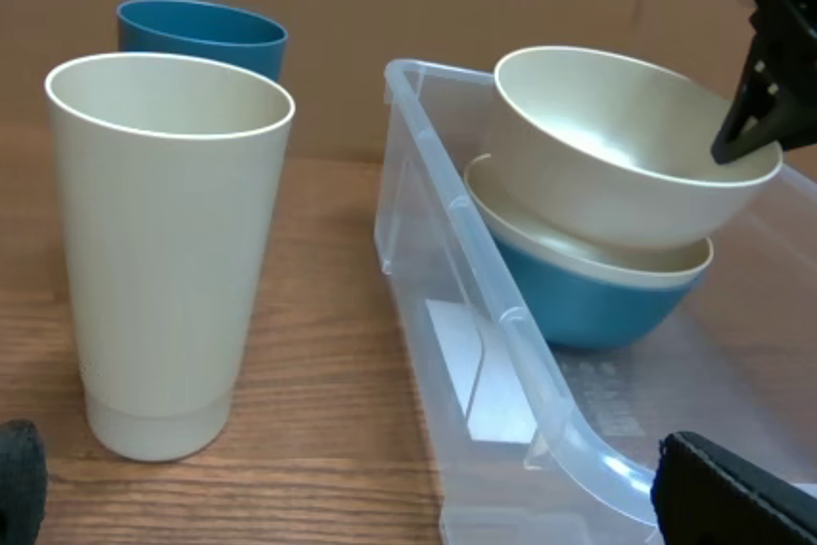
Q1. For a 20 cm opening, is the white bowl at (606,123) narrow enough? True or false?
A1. true

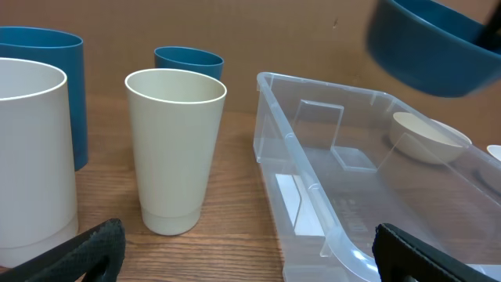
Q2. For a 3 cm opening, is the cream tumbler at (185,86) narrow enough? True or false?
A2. false

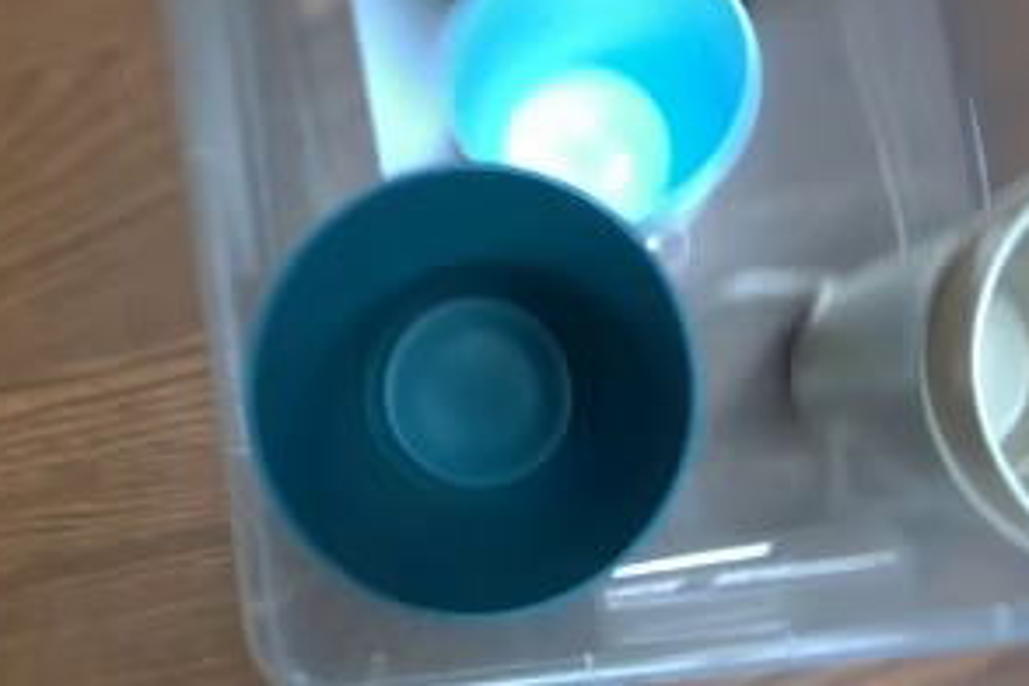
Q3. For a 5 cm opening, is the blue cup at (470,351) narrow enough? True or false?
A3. false

